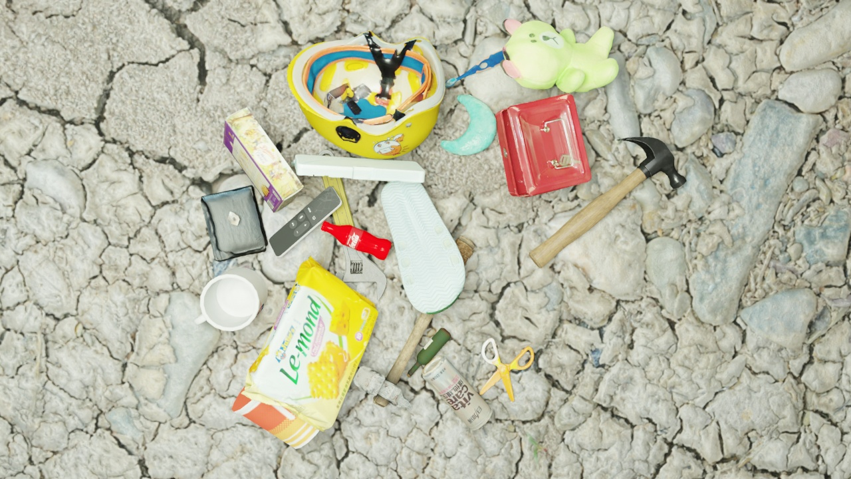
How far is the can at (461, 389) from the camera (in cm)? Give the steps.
Edge pixels: (429, 362), (485, 424)
Physical span across the view ≈ 14.8 cm
Span in pixels = √((485 − 429)² + (424 − 362)²) = 84 px
Focal length ≈ 610 px
Depth = focal length × physical span ÷ span in pixels = 610 × 14.8 ÷ 84 = 107.5 cm
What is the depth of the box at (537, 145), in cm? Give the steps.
Edge pixels: (531, 101), (551, 191)
Physical span across the view ≈ 15.7 cm
Span in pixels = √((551 − 531)² + (191 − 101)²) = 92 px
Depth = focal length × physical span ÷ span in pixels = 610 × 15.7 ÷ 92 = 104.1 cm
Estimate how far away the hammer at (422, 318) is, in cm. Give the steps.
Edge pixels: (468, 239), (380, 406)
Physical span across the view ≈ 32.1 cm
Span in pixels = √((468 − 380)² + (406 − 239)²) = 189 px
Depth = focal length × physical span ÷ span in pixels = 610 × 32.1 ÷ 189 = 103.6 cm
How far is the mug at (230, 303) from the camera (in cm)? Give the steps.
Edge pixels: (199, 297), (267, 297)
Physical span across the view ≈ 11.1 cm
Span in pixels = 267 − 199 = 68 px
Depth = focal length × physical span ÷ span in pixels = 610 × 11.1 ÷ 68 = 99.6 cm
